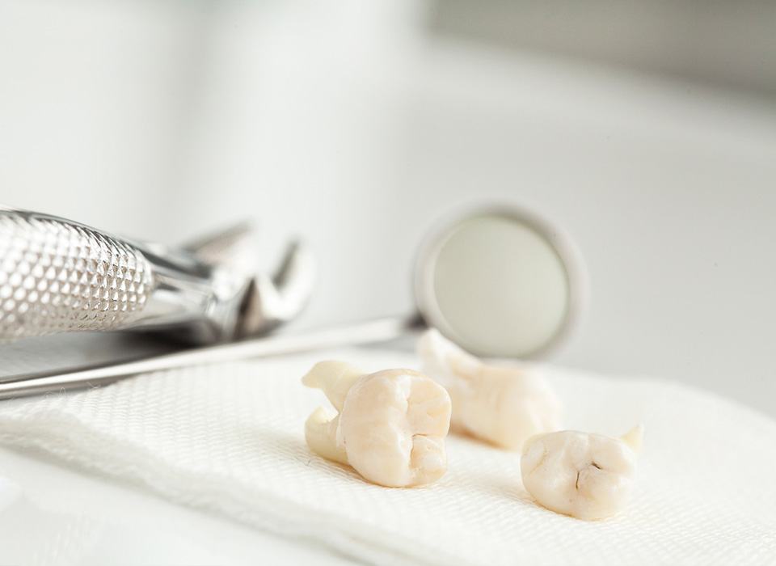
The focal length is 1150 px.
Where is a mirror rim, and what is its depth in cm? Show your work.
Position in the image: (523, 219)
Edge pixels: (415, 263), (588, 282)
Span in the image = √((588 − 415)² + (282 − 263)²) = 174 px
Real span ≈ 2.4 cm
Distance = focal length × real span ÷ span in the image = 1150 × 2.4 ÷ 174 = 15.9 cm
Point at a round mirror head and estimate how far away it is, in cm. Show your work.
Position in the image: (500, 284)
Edge pixels: (416, 272), (583, 293)
Span in the image = √((583 − 416)² + (293 − 272)²) = 168 px
Real span ≈ 2.3 cm
Distance = focal length × real span ÷ span in the image = 1150 × 2.3 ÷ 168 = 15.7 cm
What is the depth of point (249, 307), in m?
0.14
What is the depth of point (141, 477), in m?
0.10
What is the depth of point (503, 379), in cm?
12.5
